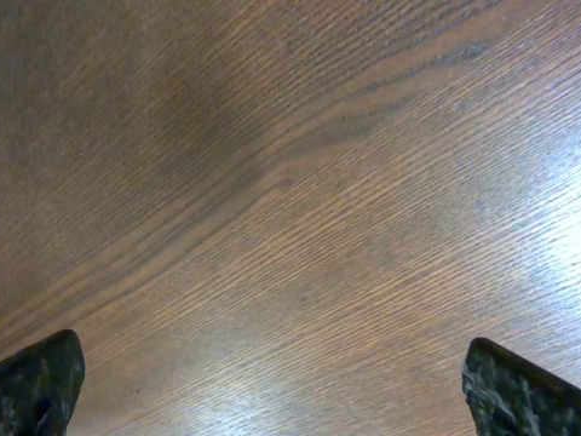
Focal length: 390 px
(1) Does the spot at pixel (386, 296) appear closer to the camera than the spot at pixel (389, 66) in this picture?
A. No
B. Yes
Solution: A
(2) The spot at pixel (229, 233) and the spot at pixel (366, 24): which of them is farther from the lens?
A. the spot at pixel (229, 233)
B. the spot at pixel (366, 24)
Solution: A
(3) Under 20 cm from the camera, the spot at pixel (561, 34)?
A. Yes
B. No
Solution: A
(4) I want to know how far the spot at pixel (561, 34) is from the spot at pixel (229, 233).
A. 7 cm
B. 4 cm
C. 10 cm
D. 16 cm
Solution: D
(5) I'm checking: the spot at pixel (337, 274) further than 40 cm from the camera?
A. Yes
B. No
Solution: B
(6) I need to know if the spot at pixel (161, 378) is closer than 41 cm to the camera.
A. Yes
B. No
Solution: A
